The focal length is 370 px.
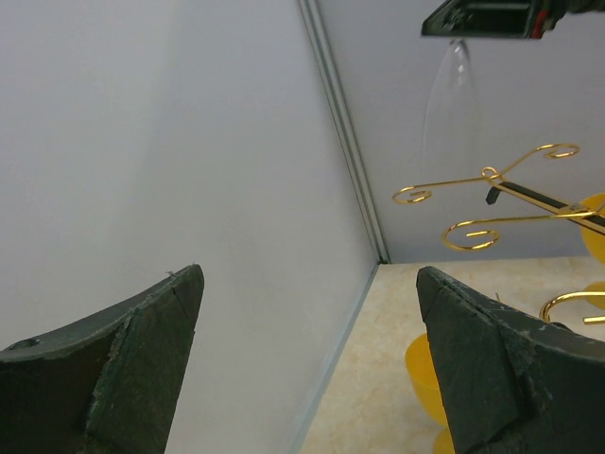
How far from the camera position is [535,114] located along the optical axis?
661 millimetres

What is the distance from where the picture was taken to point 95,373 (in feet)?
0.25

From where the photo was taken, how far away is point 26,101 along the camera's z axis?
0.982 ft

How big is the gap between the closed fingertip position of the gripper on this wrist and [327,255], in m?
0.58

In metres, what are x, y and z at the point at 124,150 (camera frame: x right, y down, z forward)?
(-0.185, -0.078, 0.371)

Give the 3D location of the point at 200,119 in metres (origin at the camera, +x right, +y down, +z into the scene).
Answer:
(-0.135, -0.137, 0.467)

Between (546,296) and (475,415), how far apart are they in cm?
65.2

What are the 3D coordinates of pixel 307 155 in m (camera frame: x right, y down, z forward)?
(0.001, -0.135, 0.696)

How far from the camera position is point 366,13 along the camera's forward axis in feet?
2.27

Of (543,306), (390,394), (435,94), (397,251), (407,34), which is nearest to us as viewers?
(435,94)

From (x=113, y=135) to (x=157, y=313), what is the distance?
0.32 meters

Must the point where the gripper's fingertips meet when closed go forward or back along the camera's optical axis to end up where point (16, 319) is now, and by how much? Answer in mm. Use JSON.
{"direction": "forward", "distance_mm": 132}

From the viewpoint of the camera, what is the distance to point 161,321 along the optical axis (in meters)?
0.11

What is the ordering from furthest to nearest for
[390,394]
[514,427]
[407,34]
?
[407,34] → [390,394] → [514,427]

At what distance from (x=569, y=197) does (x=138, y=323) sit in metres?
0.82

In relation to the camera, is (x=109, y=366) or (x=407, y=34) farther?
(x=407, y=34)

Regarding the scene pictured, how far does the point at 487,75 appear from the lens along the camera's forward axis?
0.66 meters

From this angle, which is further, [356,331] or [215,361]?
[356,331]

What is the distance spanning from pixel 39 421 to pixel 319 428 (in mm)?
558

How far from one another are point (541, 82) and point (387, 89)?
27.0cm

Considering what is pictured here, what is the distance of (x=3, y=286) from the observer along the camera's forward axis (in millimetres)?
276

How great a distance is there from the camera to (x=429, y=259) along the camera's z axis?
0.90m

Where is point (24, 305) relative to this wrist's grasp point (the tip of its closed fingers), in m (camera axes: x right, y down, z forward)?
(-0.223, 0.042, 0.137)

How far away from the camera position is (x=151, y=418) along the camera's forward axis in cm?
10.4

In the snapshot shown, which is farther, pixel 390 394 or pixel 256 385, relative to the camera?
pixel 390 394

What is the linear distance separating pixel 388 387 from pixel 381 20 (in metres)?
0.65

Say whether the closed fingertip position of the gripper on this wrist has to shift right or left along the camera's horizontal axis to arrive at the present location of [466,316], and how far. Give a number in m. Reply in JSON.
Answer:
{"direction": "right", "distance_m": 0.043}
